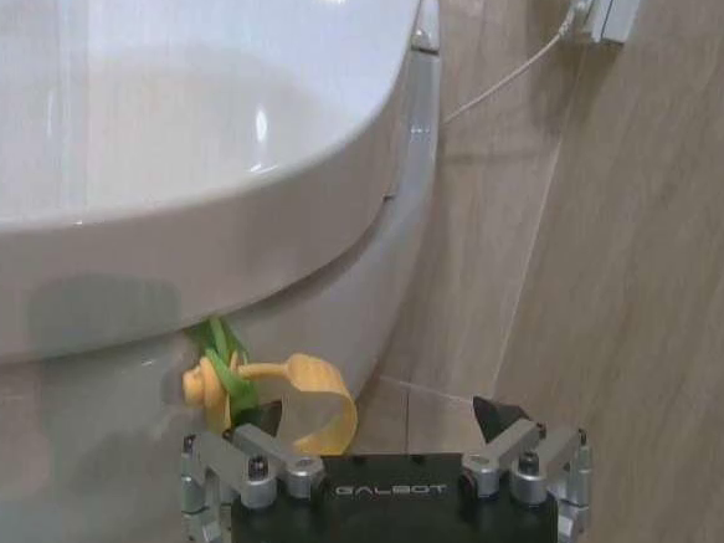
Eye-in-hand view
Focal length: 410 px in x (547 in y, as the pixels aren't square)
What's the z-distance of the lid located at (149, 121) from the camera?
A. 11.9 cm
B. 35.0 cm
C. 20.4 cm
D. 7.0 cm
C
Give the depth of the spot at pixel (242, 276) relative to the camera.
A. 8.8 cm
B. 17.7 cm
B
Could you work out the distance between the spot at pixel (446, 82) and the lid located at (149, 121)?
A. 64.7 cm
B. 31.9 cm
A
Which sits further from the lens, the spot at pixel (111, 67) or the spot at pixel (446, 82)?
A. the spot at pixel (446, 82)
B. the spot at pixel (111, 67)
A
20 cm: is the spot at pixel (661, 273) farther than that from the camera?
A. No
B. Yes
B
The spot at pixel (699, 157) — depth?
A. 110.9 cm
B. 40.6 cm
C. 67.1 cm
B
